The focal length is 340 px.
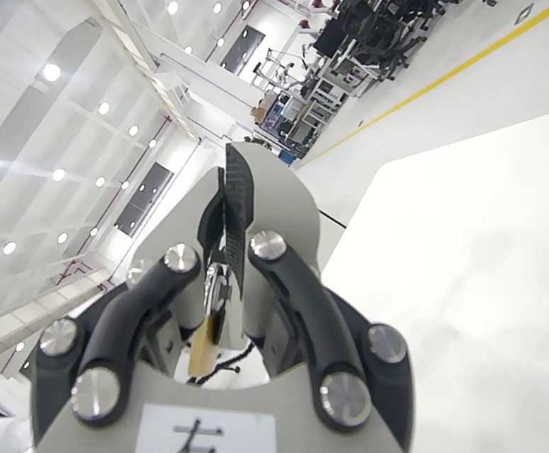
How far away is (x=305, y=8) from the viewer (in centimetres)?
602.8

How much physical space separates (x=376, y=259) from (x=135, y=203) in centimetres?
644.3

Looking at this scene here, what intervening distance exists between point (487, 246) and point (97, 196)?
6503mm

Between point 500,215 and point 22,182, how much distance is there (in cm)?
508.1

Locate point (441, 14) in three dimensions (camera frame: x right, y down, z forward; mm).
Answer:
(2000, -2472, 3921)

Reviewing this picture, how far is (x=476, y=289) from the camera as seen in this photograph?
35.3 centimetres

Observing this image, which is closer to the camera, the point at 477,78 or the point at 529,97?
the point at 529,97

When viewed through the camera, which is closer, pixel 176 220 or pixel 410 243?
pixel 176 220

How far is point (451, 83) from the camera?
2.637 meters

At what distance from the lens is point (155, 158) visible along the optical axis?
634.9 centimetres

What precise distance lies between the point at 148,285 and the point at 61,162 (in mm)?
5472

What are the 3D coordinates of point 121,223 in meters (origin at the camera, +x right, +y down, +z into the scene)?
(-2.950, -0.038, 6.308)

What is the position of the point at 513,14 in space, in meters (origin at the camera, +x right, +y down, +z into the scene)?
(1.582, -1.365, 2.211)

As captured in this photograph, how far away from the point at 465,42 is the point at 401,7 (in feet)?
5.598

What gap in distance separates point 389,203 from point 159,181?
248.05 inches

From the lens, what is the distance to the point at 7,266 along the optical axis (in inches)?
184.77

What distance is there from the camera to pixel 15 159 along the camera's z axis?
3.585 metres

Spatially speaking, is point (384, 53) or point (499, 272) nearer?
point (499, 272)

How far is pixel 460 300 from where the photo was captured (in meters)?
0.365

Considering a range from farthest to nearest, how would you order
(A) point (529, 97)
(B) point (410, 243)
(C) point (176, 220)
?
(A) point (529, 97), (B) point (410, 243), (C) point (176, 220)

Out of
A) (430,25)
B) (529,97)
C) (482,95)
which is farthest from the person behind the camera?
(430,25)

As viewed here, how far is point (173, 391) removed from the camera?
0.067m

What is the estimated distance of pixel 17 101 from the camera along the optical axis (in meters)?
3.033
